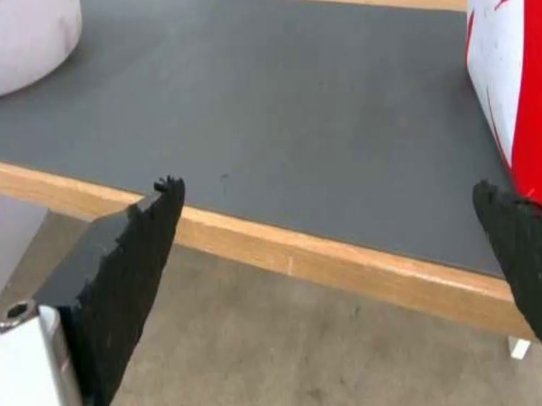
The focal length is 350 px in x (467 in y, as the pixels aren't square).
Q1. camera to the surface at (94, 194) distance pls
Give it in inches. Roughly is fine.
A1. Approximately 12 inches.

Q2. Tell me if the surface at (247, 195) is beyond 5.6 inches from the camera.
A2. yep

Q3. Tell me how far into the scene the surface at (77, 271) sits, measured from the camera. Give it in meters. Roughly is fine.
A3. About 0.09 meters.

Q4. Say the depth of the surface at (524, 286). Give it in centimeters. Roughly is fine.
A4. Estimated at 10 centimeters.

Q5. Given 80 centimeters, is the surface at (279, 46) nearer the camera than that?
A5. yep

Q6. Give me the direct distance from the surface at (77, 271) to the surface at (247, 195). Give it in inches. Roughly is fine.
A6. It comes to 8 inches.

